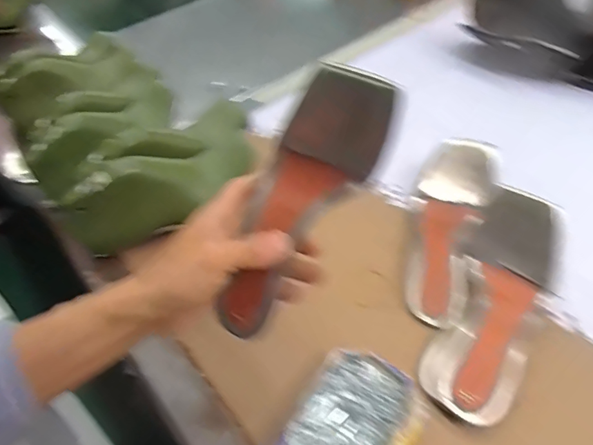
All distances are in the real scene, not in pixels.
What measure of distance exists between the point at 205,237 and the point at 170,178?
0.20 m

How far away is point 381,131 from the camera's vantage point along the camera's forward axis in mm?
304

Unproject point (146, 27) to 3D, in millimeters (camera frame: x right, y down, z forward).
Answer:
(-336, -437, 951)

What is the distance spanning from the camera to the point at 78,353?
11.49 inches

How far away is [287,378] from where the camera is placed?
407 millimetres

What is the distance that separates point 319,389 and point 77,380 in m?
0.19

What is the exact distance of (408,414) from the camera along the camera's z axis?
0.38 m

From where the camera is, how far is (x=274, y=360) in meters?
0.41

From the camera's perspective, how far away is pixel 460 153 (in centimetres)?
53.2

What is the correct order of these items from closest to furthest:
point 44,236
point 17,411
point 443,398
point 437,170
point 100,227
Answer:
point 17,411, point 443,398, point 100,227, point 437,170, point 44,236

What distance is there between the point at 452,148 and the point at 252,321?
321 millimetres

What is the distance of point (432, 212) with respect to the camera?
529mm

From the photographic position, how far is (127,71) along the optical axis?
0.62 metres

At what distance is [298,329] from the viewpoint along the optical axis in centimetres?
43.4

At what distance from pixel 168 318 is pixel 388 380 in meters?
0.20

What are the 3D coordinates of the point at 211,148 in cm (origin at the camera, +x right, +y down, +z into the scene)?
(-10.5, -9.1, 53.9)

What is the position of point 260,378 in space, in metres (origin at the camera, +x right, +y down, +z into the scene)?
(-0.033, 0.133, 0.405)

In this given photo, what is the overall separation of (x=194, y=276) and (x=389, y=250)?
26.1 centimetres

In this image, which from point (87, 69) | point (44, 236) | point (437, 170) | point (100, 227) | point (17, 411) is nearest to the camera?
point (17, 411)

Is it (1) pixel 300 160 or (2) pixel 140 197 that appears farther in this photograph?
(2) pixel 140 197

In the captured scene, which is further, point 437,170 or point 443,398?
point 437,170

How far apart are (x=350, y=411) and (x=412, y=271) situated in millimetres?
147

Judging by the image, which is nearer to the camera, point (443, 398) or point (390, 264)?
point (443, 398)
